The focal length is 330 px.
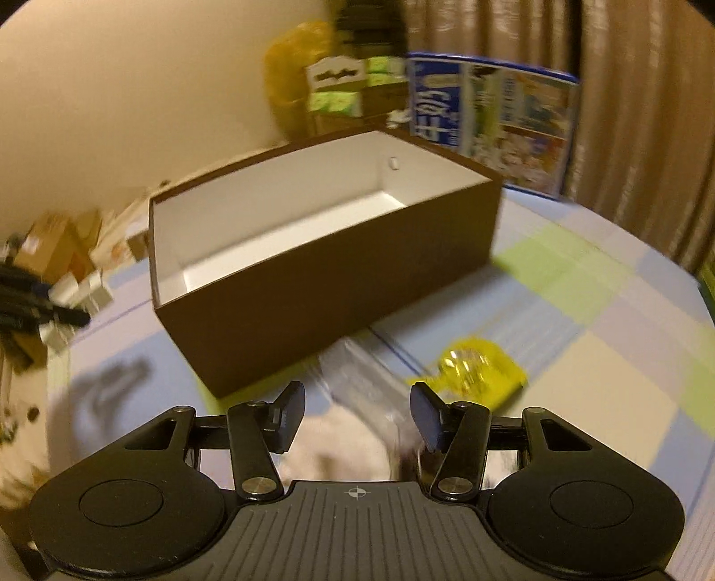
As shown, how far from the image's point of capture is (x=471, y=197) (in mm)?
281

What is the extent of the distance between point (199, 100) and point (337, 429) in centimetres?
173.8

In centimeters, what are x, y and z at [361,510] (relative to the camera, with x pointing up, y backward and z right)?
(-3.5, -5.1, 0.1)

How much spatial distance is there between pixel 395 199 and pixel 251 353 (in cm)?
36.8

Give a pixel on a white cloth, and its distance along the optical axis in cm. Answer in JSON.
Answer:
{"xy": [340, 443], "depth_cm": 21.1}

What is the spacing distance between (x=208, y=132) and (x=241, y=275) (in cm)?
166.9

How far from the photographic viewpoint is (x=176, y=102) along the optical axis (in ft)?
4.08

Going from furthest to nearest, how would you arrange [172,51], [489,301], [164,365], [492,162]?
[172,51] → [492,162] → [489,301] → [164,365]

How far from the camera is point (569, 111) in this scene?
0.38 m

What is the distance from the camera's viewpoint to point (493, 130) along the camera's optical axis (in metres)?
0.47

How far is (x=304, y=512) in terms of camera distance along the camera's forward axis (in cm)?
5.0

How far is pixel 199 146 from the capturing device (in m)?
1.46

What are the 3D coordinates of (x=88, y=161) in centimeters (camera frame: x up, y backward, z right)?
(74.2, -115.7, -135.4)

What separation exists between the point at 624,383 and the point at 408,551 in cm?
33.7

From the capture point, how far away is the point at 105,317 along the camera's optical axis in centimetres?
36.6

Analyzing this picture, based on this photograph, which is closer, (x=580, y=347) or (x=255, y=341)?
(x=255, y=341)

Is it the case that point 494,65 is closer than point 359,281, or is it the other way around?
point 359,281

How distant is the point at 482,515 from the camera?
4.8 centimetres
